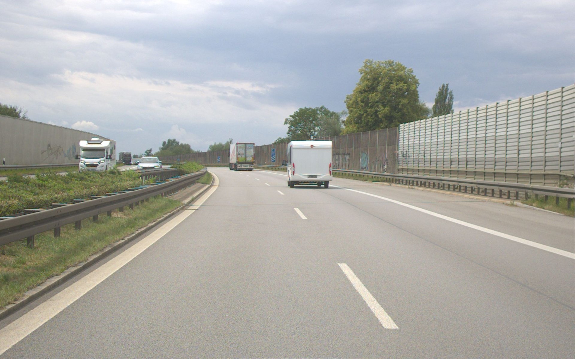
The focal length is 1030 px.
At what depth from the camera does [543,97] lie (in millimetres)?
41347

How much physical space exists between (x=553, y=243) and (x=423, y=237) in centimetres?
264

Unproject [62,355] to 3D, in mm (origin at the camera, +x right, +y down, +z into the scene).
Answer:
(-1767, 1412, 8112)

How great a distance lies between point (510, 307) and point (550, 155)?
1177 inches

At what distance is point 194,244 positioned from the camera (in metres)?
18.7

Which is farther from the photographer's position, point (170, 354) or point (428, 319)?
point (428, 319)

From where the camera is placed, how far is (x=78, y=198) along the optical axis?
1918 centimetres

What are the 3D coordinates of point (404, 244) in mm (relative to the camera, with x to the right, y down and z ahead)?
(2234, 1283, 19337)

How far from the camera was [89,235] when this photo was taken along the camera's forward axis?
17.5 meters

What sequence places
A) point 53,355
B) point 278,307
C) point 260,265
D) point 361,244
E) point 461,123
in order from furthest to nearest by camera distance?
point 461,123
point 361,244
point 260,265
point 278,307
point 53,355

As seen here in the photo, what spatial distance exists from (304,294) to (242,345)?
3.32 metres

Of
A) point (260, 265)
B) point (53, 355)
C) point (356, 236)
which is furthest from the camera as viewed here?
point (356, 236)

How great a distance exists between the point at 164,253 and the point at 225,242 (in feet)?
8.67

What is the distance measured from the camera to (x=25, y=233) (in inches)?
497

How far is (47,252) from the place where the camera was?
14.5 m

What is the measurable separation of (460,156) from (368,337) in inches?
1926

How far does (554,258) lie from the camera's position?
17.0 meters

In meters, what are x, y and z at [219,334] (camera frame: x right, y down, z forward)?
(-0.59, 1.40, 9.10)

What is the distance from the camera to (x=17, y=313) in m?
10.0

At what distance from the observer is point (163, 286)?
12597 mm

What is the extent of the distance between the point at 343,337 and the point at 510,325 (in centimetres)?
186

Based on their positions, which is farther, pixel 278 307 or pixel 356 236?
pixel 356 236
